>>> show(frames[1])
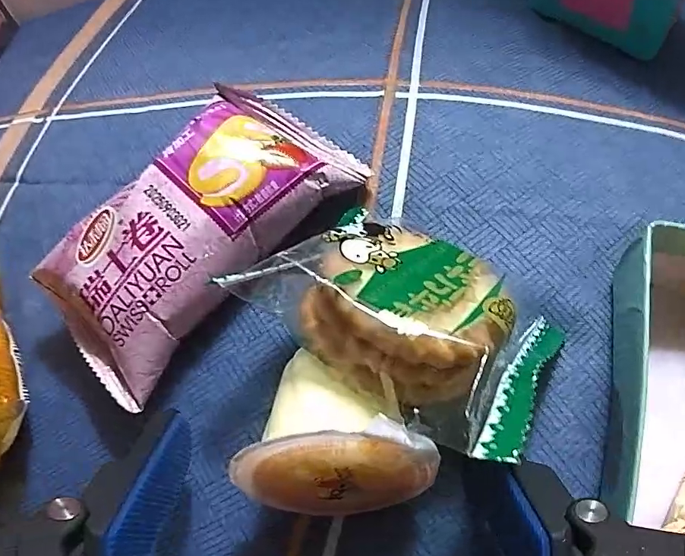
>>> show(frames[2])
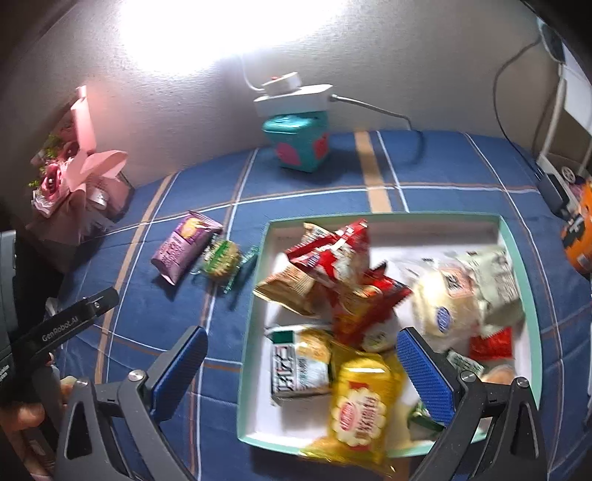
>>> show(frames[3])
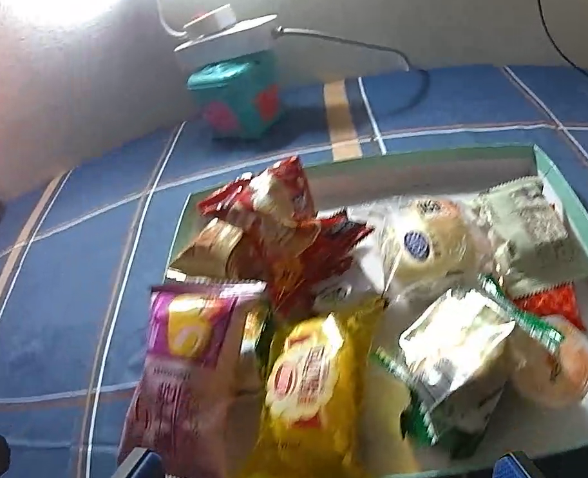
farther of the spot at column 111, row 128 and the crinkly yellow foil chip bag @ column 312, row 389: the spot at column 111, row 128
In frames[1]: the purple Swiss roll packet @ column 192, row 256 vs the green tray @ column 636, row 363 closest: the green tray
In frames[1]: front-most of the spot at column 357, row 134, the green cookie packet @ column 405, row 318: the green cookie packet @ column 405, row 318
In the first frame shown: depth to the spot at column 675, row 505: 9 centimeters
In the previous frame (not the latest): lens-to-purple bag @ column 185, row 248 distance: 28 centimeters
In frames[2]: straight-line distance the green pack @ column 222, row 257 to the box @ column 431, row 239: 25 centimeters
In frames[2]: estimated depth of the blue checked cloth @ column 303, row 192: 31 centimeters
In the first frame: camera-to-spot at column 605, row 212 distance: 14 centimeters
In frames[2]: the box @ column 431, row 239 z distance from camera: 23 centimeters
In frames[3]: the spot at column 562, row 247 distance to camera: 20 centimeters
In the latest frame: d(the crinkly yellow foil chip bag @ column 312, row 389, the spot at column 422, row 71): 45 centimeters
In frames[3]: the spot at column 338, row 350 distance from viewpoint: 17 centimeters
